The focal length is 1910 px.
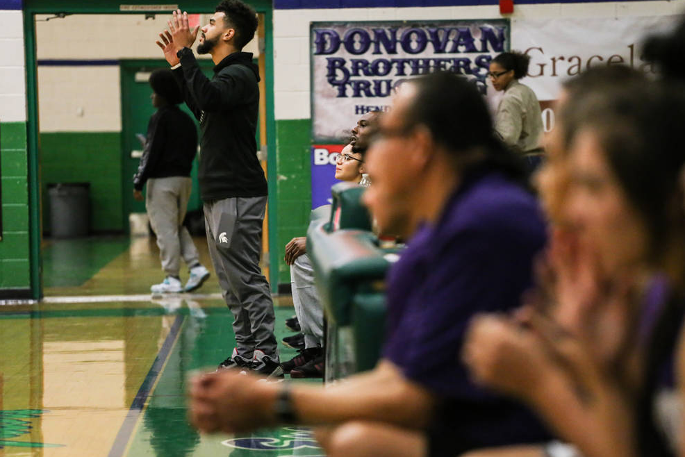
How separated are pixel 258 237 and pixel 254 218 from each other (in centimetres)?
21

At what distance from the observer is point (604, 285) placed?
2899 mm

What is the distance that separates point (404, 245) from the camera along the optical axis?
5.38 m

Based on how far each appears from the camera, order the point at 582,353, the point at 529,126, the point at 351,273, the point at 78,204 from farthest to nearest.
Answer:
the point at 78,204 > the point at 529,126 > the point at 351,273 > the point at 582,353

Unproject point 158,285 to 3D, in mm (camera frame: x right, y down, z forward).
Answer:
(-1547, 475, 15985)

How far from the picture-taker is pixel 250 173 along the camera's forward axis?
30.0ft

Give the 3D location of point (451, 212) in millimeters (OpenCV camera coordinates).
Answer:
(206, -30, 3604)

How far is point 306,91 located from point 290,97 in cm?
14

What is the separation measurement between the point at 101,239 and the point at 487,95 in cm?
1134

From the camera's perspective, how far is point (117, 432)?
763cm

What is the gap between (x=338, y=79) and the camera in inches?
588

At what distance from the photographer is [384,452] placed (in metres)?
3.53

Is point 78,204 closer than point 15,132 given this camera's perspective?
No

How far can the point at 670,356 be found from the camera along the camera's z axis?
283 cm

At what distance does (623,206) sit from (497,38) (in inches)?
481

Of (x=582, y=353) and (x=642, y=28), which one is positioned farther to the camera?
(x=642, y=28)

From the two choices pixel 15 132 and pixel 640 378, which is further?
pixel 15 132

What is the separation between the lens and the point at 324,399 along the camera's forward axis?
362 centimetres

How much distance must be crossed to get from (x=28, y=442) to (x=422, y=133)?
13.2 feet

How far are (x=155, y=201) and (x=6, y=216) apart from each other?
1191 mm

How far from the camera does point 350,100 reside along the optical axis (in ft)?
49.1

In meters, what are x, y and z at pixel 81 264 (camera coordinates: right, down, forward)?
(-2.70, 0.38, 19.70)

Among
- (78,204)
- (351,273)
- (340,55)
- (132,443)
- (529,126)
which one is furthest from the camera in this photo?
(78,204)
